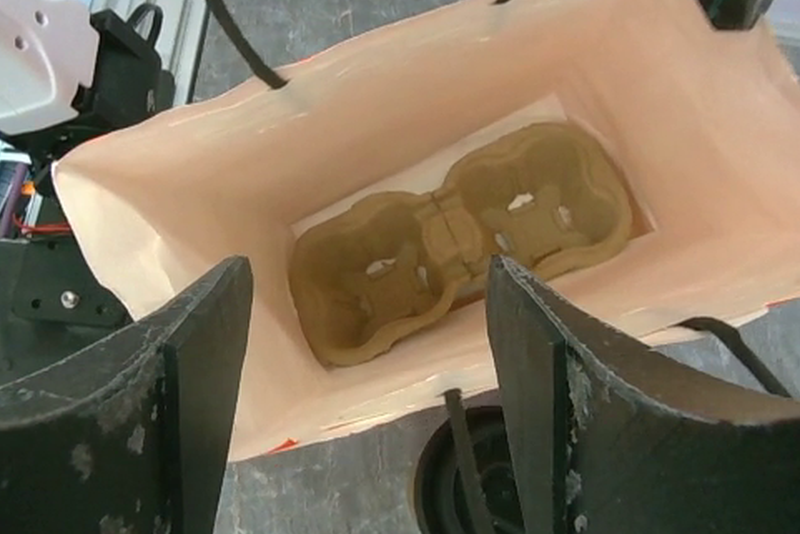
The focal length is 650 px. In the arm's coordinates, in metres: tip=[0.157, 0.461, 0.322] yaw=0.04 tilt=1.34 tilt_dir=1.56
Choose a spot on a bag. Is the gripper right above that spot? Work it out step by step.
Bag: pixel (759, 210)
Going straight down, the gripper lands at: (282, 432)
Gap right in the picture ≈ 0.146 m
Gap up in the picture ≈ 0.045 m
Picture right, in the arm's axes = (cos(yaw), sin(yaw)) = (cos(0.04), sin(0.04)) = (0.999, 0.040)
Picture up, in the arm's axes = (-sin(yaw), cos(yaw)) = (-0.040, 0.999)
Move = gap right × picture right + gap up × picture up = 0.146 × (0.999, 0.040) + 0.045 × (-0.040, 0.999) = (0.144, 0.051) m
Goal = tip + move = (0.157, 0.461) + (0.144, 0.051) = (0.301, 0.512) m
Distance to move = √(0.144² + 0.051²) = 0.153 m
Lined up (within 0.02 m)? 0.153 ≥ 0.02, so no
